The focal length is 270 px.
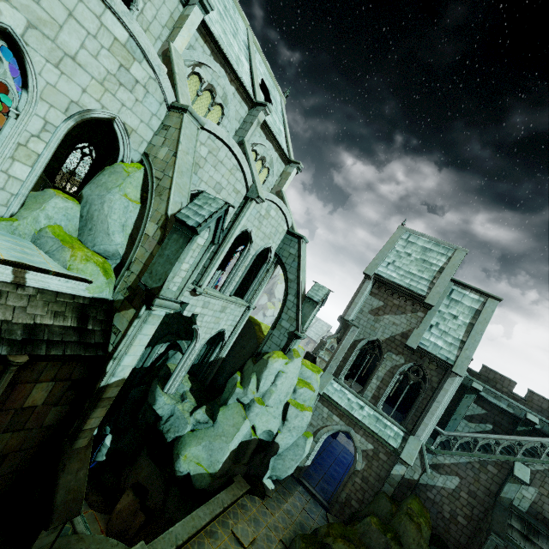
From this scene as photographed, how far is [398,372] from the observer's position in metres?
19.7

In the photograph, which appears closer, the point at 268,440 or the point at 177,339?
the point at 268,440

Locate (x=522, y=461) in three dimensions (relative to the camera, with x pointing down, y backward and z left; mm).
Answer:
(11066, -16281, -14729)

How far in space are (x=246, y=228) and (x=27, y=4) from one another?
1144 centimetres

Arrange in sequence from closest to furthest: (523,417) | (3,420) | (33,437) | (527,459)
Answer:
(3,420)
(33,437)
(527,459)
(523,417)

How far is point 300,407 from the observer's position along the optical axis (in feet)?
58.2

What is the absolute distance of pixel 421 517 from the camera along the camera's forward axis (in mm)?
15680

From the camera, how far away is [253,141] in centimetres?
1858

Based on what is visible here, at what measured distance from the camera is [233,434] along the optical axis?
1571 cm

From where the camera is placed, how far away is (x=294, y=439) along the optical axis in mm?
17922

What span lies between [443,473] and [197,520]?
15.5 metres

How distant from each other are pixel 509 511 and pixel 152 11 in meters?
31.0

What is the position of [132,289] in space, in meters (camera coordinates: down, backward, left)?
(0.47, -8.54, 4.42)

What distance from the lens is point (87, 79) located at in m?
8.20

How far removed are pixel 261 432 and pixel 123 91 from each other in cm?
1809

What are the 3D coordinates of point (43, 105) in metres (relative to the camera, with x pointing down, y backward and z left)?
(-4.76, -7.76, 6.53)

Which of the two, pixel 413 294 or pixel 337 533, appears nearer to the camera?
pixel 337 533

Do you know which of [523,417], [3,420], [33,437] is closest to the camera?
[3,420]

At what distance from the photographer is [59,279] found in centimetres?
753

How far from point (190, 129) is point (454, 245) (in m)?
21.4

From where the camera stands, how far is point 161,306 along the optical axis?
8070 millimetres

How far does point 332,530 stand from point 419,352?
1191cm

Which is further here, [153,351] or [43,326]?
[153,351]
